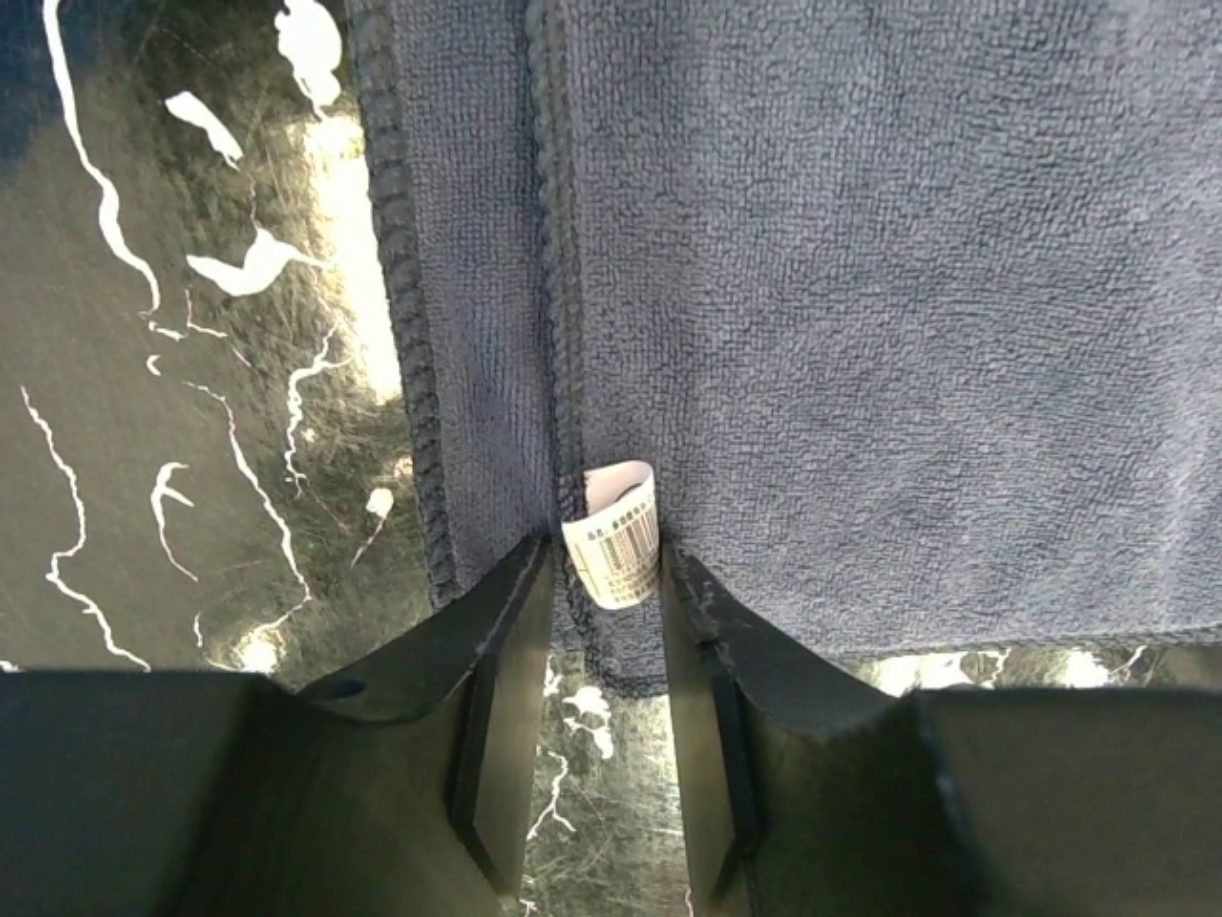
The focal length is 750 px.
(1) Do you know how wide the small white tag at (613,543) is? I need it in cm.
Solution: Around 1.8cm across.
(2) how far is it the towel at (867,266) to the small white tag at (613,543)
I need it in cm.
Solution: About 6.5cm, straight-line.
